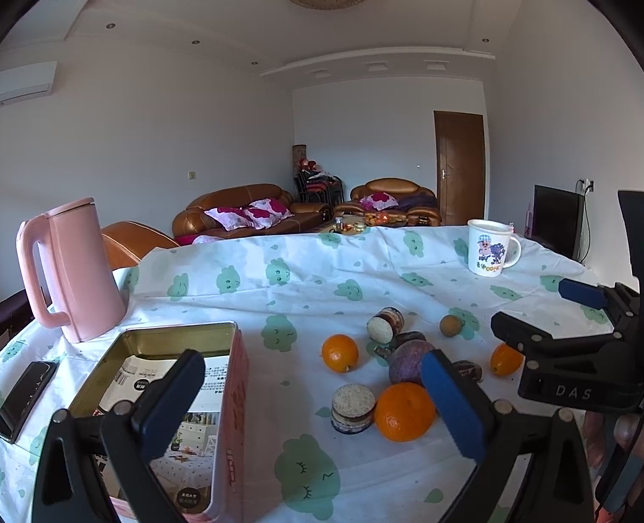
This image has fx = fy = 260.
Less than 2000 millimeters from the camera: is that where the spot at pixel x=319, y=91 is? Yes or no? no
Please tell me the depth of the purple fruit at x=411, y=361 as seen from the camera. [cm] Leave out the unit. 20.0
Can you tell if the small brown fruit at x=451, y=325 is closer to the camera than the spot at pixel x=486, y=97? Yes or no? yes
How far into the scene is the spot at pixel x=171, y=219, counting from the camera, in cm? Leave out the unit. 246.0
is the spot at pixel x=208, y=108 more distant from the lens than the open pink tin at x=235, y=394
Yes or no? yes
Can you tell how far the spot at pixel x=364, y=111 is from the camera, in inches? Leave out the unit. 158.1
